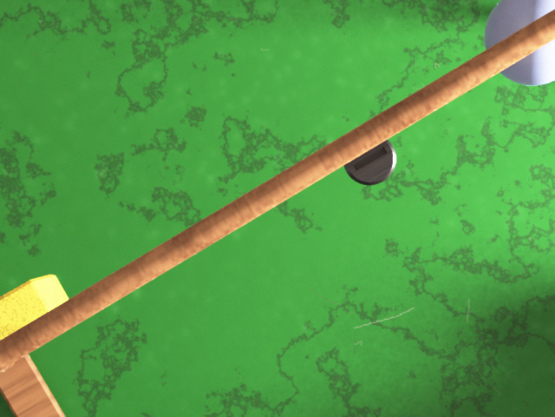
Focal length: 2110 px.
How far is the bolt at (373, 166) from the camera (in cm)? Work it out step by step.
Physical size ≈ 2.8 cm
Opposite edges: (353, 179), (394, 154)
Size in the image = √((394 - 353)² + (179 - 154)²) = 48 px
Distance from the camera = focal length · physical size / size in the image = 2110 · 2.8 / 48 = 123.1 cm
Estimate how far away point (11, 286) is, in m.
1.521
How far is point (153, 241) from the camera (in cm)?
152.2
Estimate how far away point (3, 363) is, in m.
1.182
